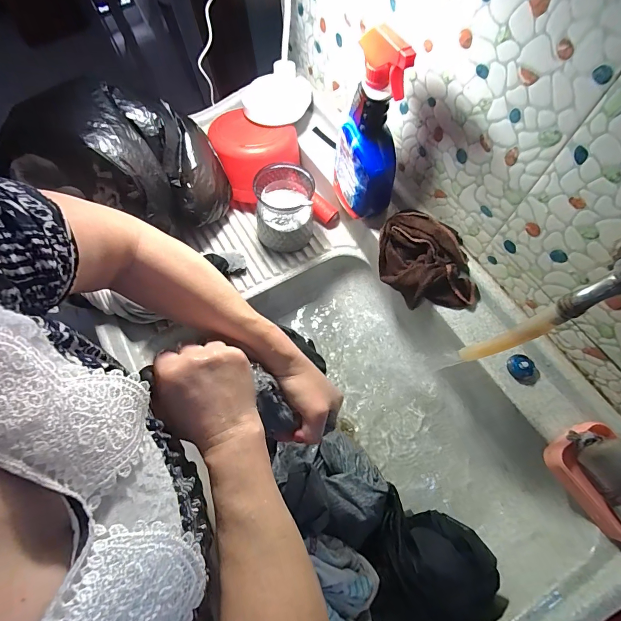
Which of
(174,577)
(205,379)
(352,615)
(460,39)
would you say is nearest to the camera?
(174,577)

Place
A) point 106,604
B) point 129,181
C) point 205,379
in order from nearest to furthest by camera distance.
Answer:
point 106,604 → point 205,379 → point 129,181

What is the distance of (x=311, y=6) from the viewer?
0.58 meters

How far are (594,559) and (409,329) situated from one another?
1.275ft

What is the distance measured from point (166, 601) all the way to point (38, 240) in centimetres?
22.6

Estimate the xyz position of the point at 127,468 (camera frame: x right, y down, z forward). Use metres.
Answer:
(-0.110, 0.095, 0.211)

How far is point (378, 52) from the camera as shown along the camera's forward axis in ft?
1.32

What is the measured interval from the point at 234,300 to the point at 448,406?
47.7 cm

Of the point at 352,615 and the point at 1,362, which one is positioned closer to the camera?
the point at 1,362

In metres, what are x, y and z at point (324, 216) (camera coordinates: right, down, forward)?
(0.028, -0.183, 0.678)

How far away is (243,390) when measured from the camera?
1.097 feet

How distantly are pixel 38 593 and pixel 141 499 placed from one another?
0.06 meters

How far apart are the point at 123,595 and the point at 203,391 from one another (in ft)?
0.52

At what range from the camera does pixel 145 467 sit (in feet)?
0.75

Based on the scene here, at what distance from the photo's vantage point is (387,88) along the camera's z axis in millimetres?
437

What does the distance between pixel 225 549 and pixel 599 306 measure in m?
0.46

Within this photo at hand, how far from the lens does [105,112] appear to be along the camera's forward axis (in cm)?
48.1

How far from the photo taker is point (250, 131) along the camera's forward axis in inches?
25.18

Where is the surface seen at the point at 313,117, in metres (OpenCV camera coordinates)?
(0.006, -0.397, 0.716)

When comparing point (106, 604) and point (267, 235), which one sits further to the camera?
point (267, 235)

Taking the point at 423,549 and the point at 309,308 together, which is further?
the point at 309,308

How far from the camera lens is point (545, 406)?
48.4 centimetres

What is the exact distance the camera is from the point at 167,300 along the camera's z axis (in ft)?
1.13
